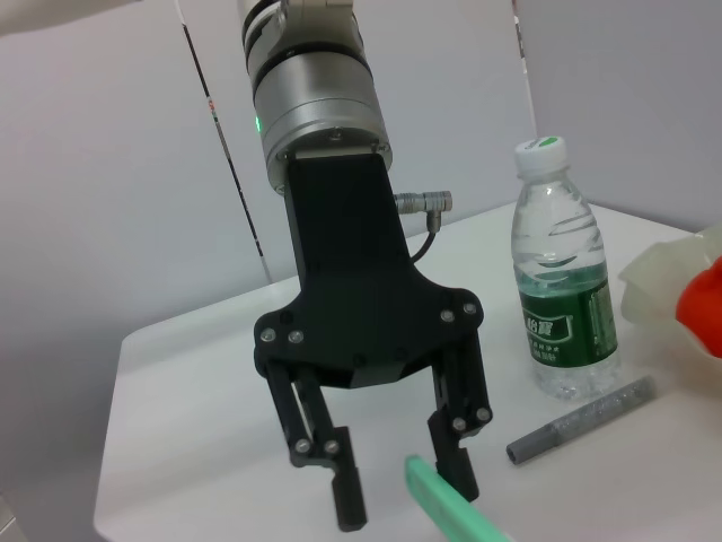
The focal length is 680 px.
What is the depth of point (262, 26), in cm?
32.3
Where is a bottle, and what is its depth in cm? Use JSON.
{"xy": [557, 247], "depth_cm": 43.7}
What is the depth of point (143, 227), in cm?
83.2
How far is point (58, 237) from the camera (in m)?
0.805
